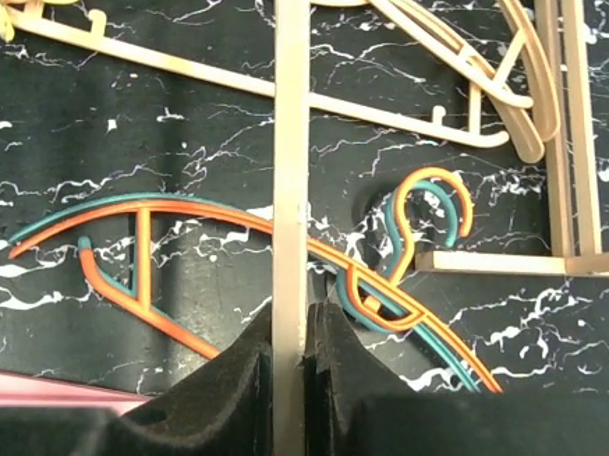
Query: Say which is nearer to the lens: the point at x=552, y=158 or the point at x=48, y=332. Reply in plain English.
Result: Comparing how far the point at x=552, y=158 and the point at x=48, y=332 are from the camera, the nearer is the point at x=48, y=332.
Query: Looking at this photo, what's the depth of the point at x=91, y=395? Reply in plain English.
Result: The camera is separated from the point at x=91, y=395 by 11.7 inches.
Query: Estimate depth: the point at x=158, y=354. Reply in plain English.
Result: The point at x=158, y=354 is at a depth of 12.6 inches.
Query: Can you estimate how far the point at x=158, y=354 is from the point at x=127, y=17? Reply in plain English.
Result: Going straight from the point at x=127, y=17 to the point at x=158, y=354 covers 8.1 inches.
